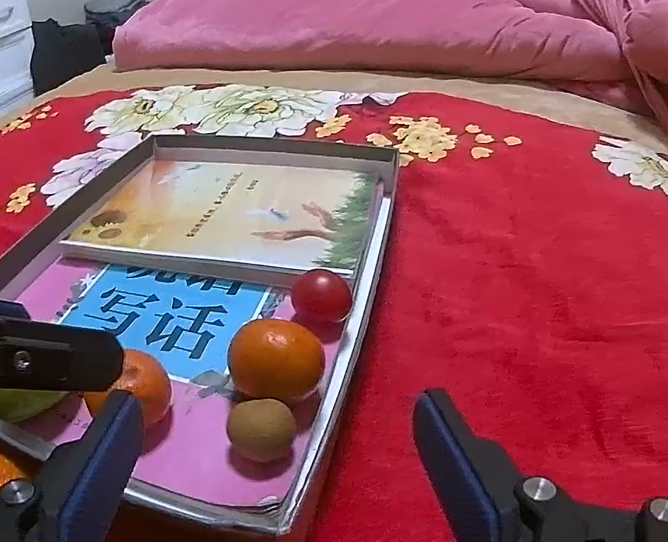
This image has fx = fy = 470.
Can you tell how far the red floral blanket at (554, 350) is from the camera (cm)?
21.9 cm
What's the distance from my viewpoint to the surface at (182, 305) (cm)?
25.2 cm
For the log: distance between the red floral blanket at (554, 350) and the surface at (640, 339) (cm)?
5.6 cm
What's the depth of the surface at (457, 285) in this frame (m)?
0.261 m
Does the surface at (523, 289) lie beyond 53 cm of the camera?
no
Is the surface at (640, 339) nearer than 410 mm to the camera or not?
yes
